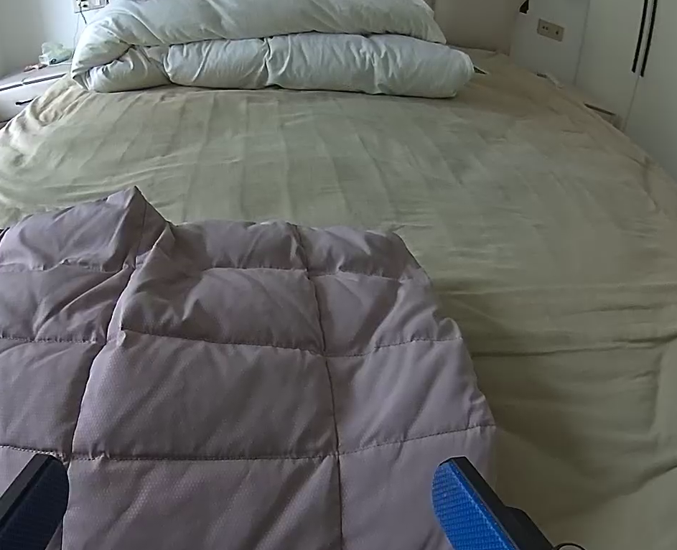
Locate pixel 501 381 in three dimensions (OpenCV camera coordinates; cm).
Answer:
(14.6, 8.7, 36.4)

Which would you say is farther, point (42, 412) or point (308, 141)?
point (308, 141)

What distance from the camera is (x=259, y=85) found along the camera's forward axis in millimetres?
953

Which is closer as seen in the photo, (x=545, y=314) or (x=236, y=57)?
(x=545, y=314)

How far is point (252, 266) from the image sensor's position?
1.073 feet

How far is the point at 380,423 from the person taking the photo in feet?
0.801

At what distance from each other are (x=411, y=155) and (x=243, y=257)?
18.57 inches

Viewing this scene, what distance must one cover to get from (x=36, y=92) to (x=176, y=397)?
178.5cm

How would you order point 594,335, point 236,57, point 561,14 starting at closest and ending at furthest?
point 594,335 → point 236,57 → point 561,14

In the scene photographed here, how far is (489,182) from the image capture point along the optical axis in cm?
67.6

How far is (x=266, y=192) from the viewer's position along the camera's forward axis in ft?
1.878

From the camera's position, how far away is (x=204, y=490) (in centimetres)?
19.0

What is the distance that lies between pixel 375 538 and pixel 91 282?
0.242 metres

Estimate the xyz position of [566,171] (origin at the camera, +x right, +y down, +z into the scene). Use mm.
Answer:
(450, -210, 774)

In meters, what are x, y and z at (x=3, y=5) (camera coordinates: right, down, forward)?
(-1.446, -1.374, 1.363)

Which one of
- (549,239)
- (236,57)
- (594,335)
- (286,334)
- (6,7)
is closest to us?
(286,334)

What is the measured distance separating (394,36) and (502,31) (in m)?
1.147

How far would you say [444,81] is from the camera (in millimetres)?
964

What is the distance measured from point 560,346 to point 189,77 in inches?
36.63

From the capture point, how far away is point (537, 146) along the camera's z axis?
85.2 cm

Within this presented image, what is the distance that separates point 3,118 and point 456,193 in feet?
5.894

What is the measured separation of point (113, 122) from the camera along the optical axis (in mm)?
745

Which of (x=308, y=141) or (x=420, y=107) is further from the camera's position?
(x=420, y=107)
